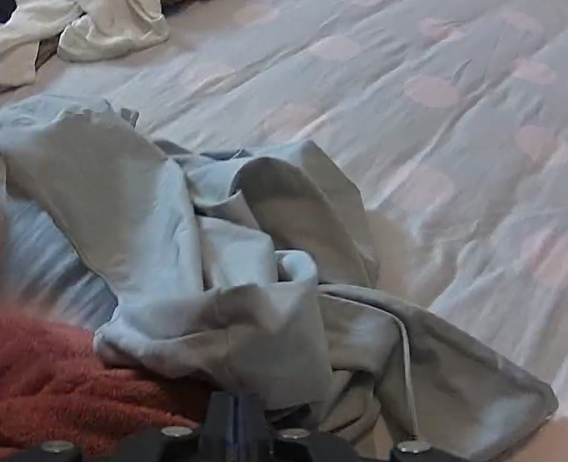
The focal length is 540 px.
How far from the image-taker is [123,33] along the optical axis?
2.303 feet

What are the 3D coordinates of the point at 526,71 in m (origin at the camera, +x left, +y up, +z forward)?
(-0.333, 0.221, 0.678)

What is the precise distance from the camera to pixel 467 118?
590 mm

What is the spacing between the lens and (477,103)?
61.3cm

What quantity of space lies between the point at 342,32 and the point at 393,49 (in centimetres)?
8.0

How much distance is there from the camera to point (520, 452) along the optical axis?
0.323 m

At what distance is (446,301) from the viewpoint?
16.18 inches

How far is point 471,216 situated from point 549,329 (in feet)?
0.427

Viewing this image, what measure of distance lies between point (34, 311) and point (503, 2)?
0.873 meters

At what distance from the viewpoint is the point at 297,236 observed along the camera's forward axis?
0.401 meters

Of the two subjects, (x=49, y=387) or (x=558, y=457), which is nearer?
(x=49, y=387)

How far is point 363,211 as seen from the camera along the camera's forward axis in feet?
1.534

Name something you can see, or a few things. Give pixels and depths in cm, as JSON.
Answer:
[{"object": "crumpled light blue garment", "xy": [218, 252], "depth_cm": 33.8}, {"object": "dotted bedsheet", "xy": [503, 77], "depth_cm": 66.2}]

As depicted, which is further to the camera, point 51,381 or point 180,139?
point 180,139

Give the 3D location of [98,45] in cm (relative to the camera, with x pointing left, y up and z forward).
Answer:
(24.3, 25.4, 68.2)

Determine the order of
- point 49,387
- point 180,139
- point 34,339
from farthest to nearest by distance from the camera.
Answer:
1. point 180,139
2. point 34,339
3. point 49,387

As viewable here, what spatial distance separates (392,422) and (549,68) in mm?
590

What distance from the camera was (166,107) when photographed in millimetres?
599
